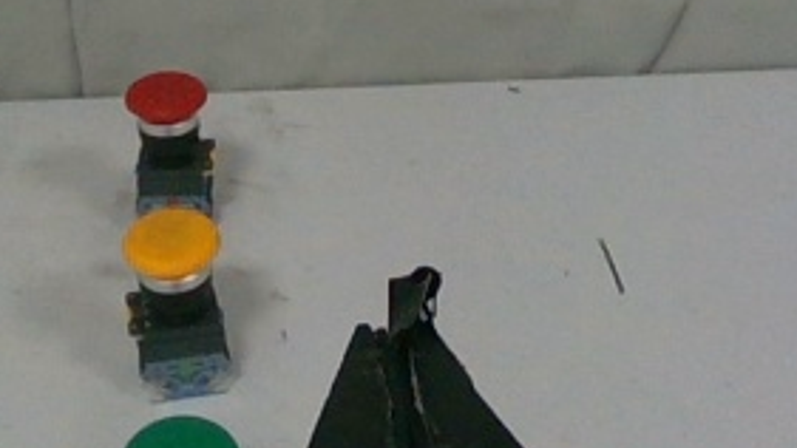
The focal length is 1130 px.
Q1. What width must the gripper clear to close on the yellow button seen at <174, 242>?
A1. About 3.7cm.

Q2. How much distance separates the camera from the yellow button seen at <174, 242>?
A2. About 43.8cm.

